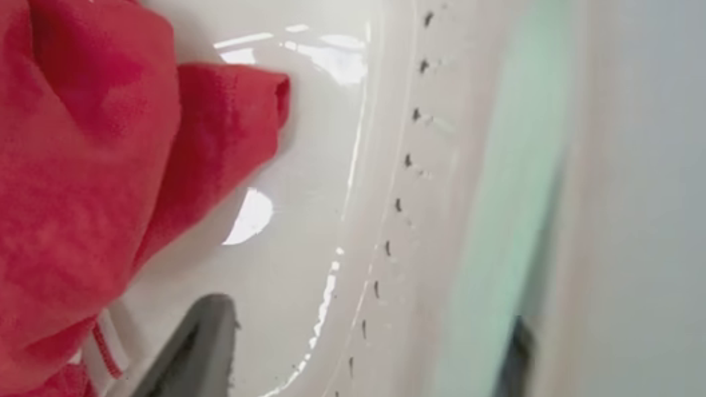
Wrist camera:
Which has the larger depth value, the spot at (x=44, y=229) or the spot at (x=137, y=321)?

spot at (x=137, y=321)

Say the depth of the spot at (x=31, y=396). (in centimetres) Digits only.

21.2

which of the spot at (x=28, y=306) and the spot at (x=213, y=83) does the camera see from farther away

spot at (x=213, y=83)

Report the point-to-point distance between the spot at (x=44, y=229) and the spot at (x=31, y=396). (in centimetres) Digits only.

7.1

